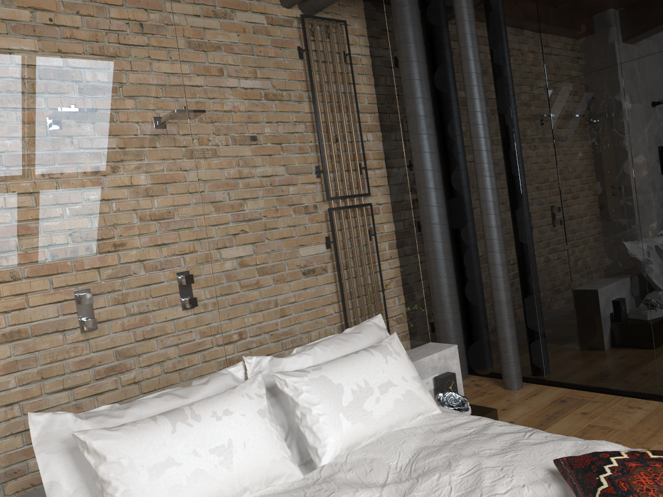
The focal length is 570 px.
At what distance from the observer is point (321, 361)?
102 inches

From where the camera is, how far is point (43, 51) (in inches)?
88.9

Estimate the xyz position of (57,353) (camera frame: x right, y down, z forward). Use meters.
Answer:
(-1.06, 0.41, 2.23)

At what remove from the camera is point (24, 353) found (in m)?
2.16

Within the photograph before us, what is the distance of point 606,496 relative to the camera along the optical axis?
1.52 meters

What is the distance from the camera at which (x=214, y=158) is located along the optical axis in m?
2.71

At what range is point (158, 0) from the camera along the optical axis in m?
2.57

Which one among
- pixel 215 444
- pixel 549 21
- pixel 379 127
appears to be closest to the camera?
pixel 215 444

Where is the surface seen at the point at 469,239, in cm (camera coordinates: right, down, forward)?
(104, -7, 435)

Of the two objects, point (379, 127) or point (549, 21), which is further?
point (549, 21)

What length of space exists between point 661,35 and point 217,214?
2.61 meters

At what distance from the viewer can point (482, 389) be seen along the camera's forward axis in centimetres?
406

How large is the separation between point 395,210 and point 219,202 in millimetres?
1178

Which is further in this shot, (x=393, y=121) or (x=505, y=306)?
(x=505, y=306)

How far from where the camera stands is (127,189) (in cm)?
244

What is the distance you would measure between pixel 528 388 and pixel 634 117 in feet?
6.16

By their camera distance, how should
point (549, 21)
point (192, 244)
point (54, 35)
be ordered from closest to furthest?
point (54, 35) → point (192, 244) → point (549, 21)

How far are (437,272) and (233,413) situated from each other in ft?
8.31

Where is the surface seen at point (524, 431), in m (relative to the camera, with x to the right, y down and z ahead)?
(0.78, 0.74, 2.32)

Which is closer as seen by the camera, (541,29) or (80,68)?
(80,68)

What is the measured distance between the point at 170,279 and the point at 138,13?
1.18 m

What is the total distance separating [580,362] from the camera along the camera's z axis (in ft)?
12.5

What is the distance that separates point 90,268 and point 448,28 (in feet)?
10.3
